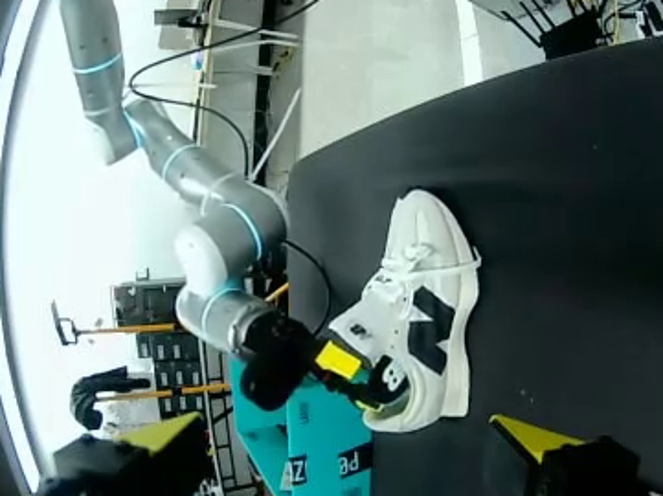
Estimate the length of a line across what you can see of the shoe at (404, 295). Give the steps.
Physical span ≈ 28.6 cm
Edges: (393, 432), (413, 191)
Apparent span = √((413 − 393)² + (432 − 191)²) = 242 px
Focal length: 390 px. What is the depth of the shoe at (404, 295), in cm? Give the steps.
Distance = focal length × physical span ÷ apparent span = 390 × 28.6 ÷ 242 = 46.1 cm
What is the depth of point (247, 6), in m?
2.969
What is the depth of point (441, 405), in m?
0.437
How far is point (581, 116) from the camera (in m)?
0.287
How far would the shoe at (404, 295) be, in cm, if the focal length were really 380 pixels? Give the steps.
Distance = focal length × physical span ÷ apparent span = 380 × 28.6 ÷ 242 = 44.9 cm
